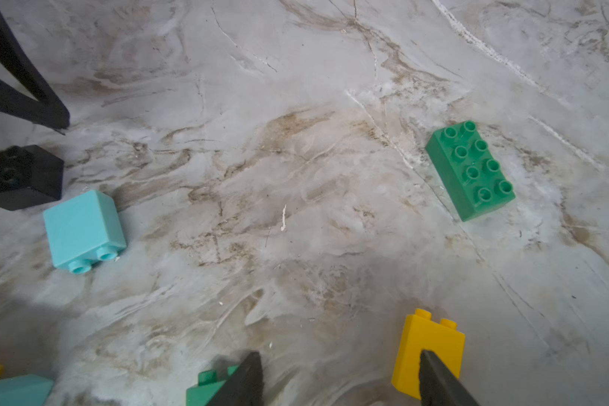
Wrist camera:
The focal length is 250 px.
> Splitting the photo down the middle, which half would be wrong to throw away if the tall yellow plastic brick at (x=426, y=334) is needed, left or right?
right
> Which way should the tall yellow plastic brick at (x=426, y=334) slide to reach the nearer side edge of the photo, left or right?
right
